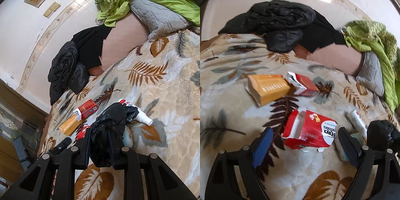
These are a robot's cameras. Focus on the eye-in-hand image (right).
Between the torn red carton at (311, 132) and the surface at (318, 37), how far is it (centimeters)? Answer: roughly 49.2 cm
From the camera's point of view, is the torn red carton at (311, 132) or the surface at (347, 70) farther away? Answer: the surface at (347, 70)
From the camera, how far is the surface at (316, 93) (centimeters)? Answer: roughly 26.7 cm
